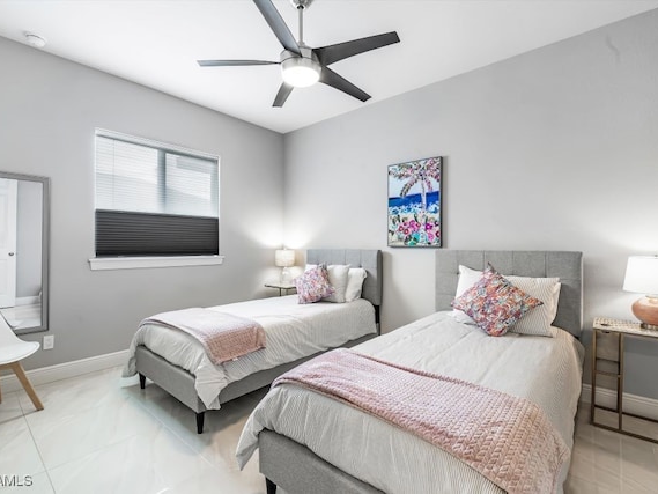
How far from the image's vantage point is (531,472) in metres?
1.02

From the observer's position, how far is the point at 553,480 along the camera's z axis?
1.13 metres

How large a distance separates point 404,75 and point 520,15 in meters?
1.03

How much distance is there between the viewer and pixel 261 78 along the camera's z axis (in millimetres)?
3157

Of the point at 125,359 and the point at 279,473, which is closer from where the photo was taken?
the point at 279,473

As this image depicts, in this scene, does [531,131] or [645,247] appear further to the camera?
[531,131]

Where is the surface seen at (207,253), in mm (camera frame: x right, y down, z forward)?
(-1489, 84, 3969)

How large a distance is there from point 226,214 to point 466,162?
2808mm

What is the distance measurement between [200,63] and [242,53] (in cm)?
83

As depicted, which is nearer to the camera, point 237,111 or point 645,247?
point 645,247

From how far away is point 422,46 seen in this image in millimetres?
2696

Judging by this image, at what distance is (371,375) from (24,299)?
298 centimetres

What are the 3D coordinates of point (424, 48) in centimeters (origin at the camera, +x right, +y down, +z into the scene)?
(79, -164, 271)

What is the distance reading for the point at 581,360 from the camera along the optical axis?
234 centimetres

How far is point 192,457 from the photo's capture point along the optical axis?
1891mm

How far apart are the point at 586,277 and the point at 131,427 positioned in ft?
11.4

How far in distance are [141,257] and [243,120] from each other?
2.15 meters

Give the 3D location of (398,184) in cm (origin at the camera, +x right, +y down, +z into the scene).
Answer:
(74, -67, 355)

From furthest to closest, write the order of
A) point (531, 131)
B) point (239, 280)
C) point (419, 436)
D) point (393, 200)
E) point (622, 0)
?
point (239, 280), point (393, 200), point (531, 131), point (622, 0), point (419, 436)

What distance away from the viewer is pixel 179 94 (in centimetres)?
352

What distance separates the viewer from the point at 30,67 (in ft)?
8.80

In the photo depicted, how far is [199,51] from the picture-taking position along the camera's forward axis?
273cm

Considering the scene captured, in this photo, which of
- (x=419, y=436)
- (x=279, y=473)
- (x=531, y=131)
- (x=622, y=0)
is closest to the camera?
(x=419, y=436)
